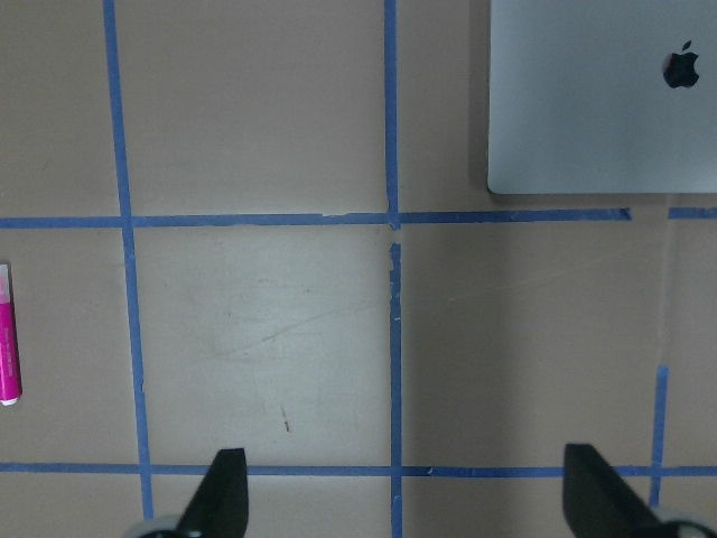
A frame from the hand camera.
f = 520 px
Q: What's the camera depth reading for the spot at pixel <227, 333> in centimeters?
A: 48.1cm
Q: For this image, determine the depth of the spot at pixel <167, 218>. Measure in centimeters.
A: 46.8cm
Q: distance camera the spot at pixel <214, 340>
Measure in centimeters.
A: 48.3cm
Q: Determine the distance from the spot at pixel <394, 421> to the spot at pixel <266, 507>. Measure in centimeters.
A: 15.4cm
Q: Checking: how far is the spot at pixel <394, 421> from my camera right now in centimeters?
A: 48.7cm
